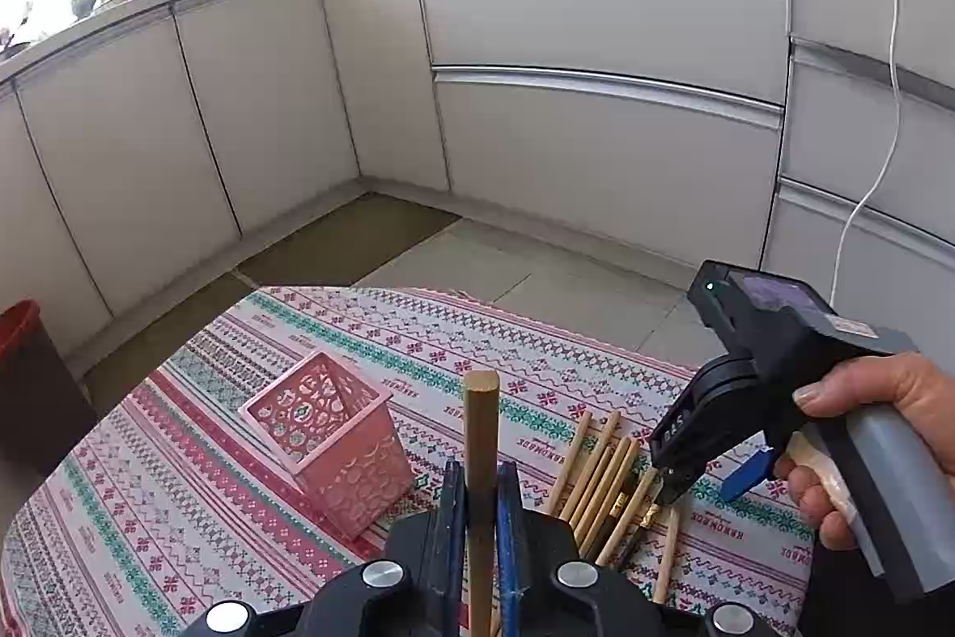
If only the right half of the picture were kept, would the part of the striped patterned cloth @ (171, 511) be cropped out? Yes
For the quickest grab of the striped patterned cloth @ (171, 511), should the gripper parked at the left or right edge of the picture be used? Left
